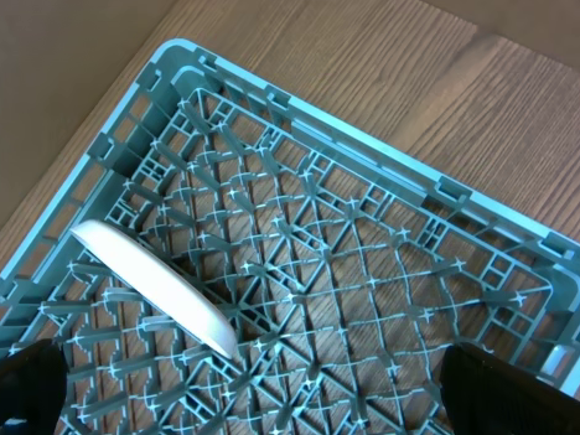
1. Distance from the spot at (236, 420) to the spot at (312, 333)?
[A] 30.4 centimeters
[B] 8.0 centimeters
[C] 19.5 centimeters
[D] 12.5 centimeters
[D]
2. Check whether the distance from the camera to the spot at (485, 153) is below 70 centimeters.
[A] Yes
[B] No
[A]
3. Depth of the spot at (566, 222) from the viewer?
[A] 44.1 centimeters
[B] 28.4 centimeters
[A]
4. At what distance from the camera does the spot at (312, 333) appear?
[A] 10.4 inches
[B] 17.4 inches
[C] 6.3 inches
[B]
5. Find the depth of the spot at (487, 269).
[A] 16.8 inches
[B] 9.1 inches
[A]
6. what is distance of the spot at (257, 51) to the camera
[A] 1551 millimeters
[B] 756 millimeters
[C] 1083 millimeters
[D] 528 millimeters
[D]
